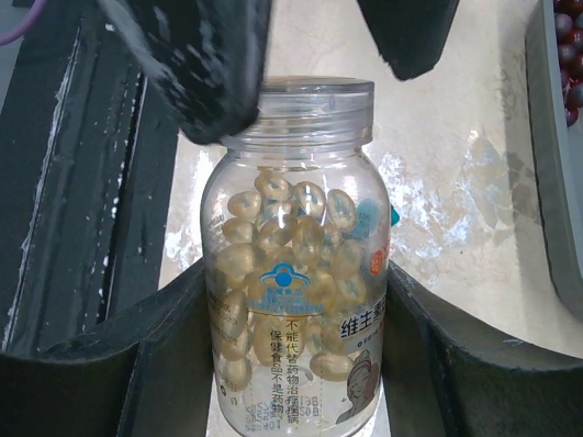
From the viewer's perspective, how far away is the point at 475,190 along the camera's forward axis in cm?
36.0

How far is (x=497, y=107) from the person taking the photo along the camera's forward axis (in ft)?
1.258

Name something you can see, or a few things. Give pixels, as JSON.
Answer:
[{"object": "clear pill bottle", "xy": [294, 295]}]

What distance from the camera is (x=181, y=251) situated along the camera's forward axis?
1.121 feet

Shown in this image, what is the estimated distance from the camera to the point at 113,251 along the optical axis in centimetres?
34.1

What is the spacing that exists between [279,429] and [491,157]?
0.330 meters

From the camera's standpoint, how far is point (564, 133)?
30.7 cm

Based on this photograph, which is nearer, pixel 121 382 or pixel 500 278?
pixel 121 382

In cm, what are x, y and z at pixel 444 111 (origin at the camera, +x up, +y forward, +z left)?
(9.6, 38.2, -13.7)

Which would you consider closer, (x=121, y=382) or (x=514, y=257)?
(x=121, y=382)

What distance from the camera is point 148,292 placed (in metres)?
0.335

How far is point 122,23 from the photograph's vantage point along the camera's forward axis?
0.060 m

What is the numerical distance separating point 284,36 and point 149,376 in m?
0.383

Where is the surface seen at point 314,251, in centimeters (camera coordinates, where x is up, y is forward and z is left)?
(-0.7, 9.7, -0.5)

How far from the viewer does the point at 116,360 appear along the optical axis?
63 millimetres

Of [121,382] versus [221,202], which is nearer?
[121,382]

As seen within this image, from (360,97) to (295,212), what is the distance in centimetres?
2.9

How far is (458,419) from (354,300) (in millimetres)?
39
